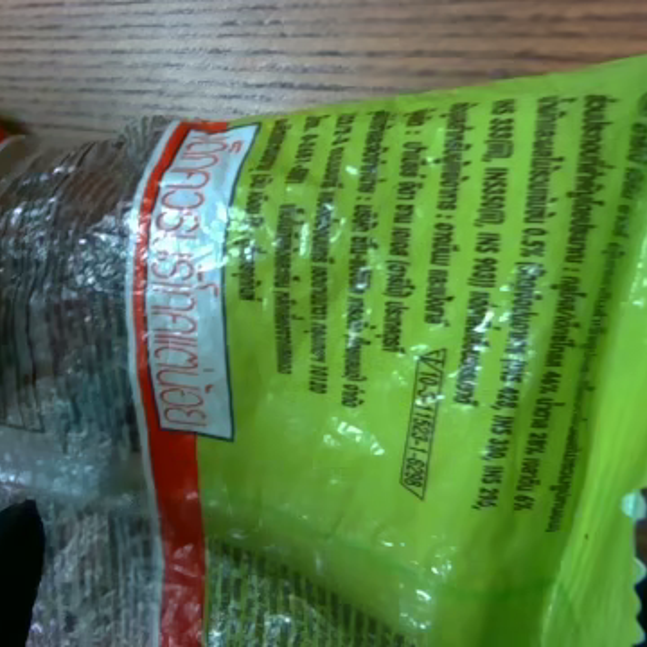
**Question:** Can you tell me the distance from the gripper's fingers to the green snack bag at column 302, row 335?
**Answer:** 3.8cm

